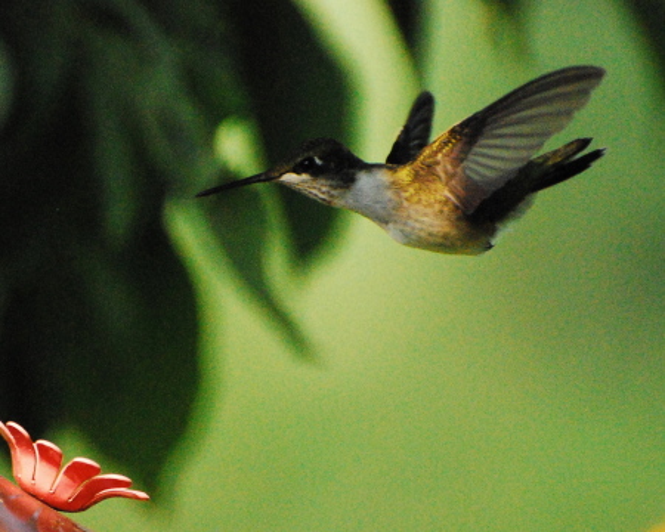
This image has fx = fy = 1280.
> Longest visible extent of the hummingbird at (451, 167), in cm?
8.2 cm
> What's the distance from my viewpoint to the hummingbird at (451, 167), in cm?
26.4 cm
